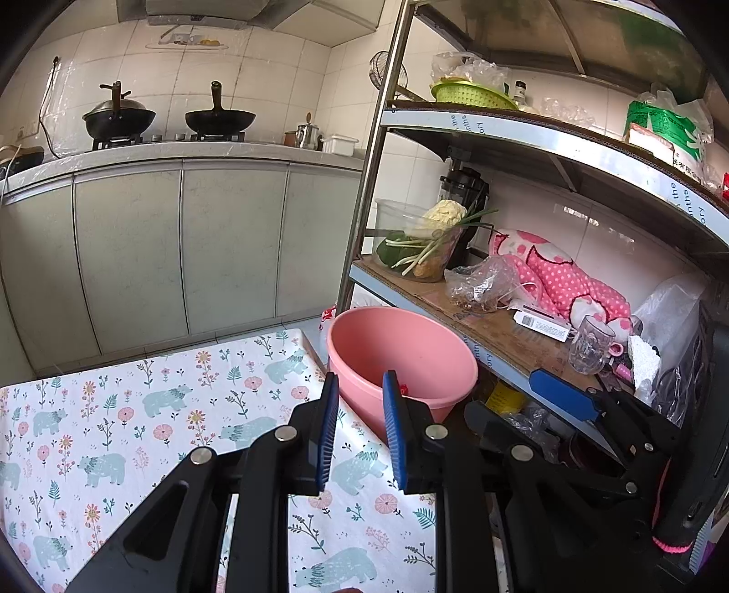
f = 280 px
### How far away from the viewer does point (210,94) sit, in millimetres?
Its depth is about 931mm.

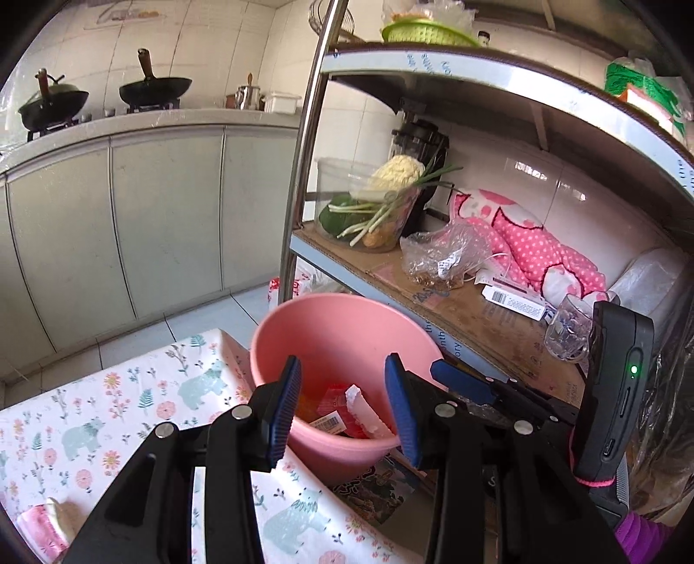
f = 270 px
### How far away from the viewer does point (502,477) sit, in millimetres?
Its depth is about 55mm.

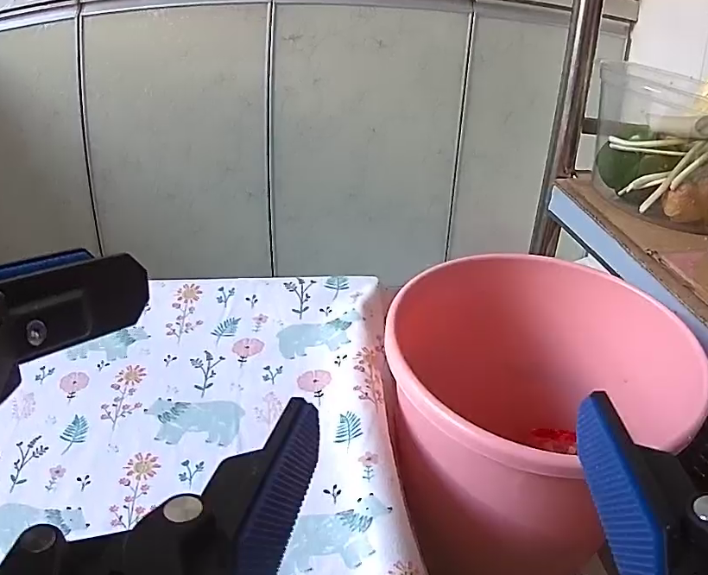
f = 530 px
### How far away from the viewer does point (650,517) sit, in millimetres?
Its depth is about 69mm.

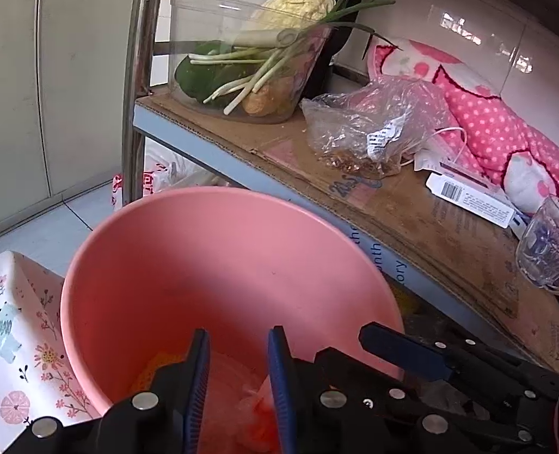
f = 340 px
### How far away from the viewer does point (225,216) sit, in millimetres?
Its depth is about 288mm.

